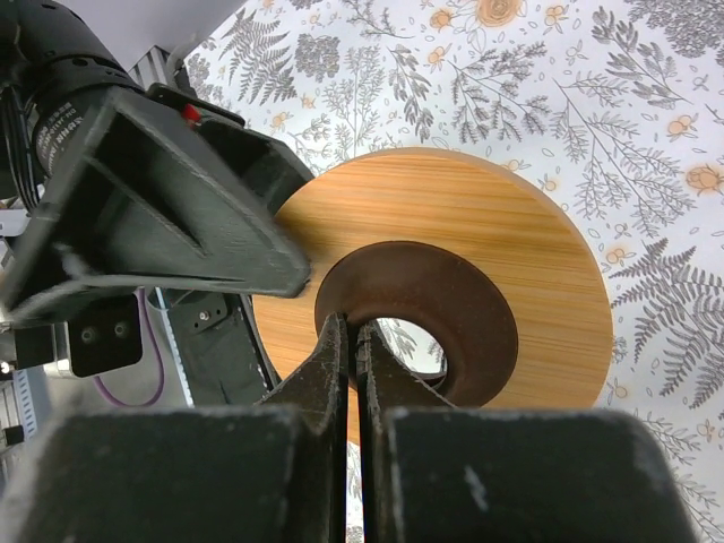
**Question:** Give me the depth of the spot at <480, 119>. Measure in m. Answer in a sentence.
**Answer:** The spot at <480, 119> is at a depth of 0.411 m.

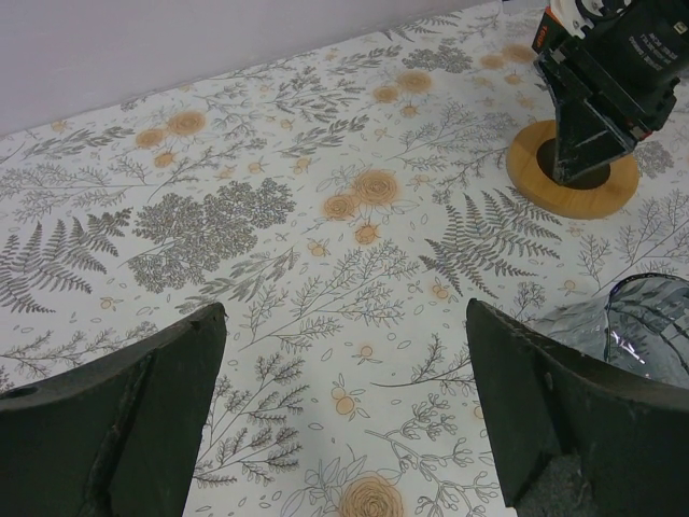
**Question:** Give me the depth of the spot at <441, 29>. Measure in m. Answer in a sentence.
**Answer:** The spot at <441, 29> is at a depth of 0.551 m.

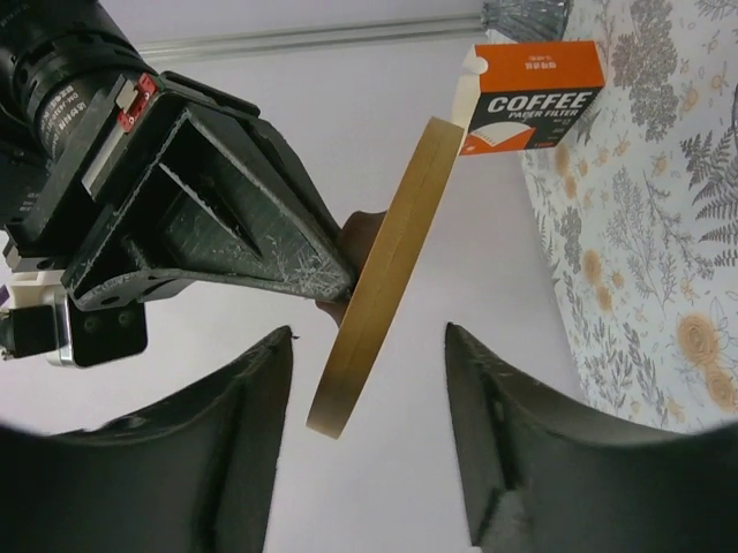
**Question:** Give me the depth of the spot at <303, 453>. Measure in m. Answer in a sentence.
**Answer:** The spot at <303, 453> is at a depth of 0.578 m.

